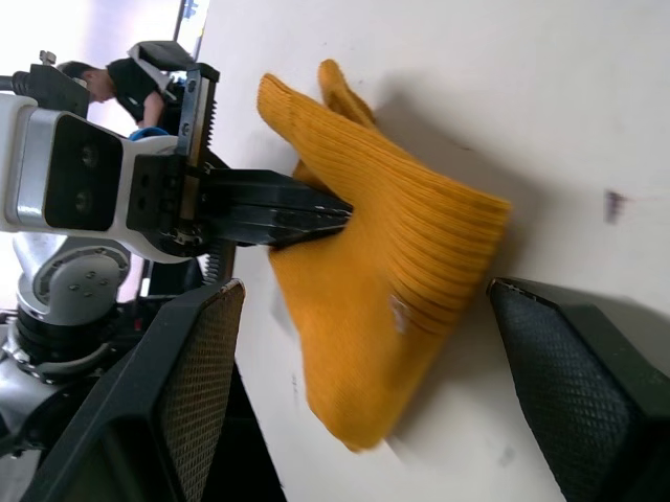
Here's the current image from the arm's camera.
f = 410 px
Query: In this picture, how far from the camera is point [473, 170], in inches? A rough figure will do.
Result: Approx. 4 in
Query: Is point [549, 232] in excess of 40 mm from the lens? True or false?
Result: True
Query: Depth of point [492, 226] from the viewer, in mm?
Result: Approx. 91 mm
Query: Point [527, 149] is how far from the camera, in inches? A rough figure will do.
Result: Approx. 4 in
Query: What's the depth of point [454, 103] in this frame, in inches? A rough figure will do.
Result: Approx. 5 in
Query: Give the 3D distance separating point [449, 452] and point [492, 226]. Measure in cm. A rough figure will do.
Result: Approx. 6 cm
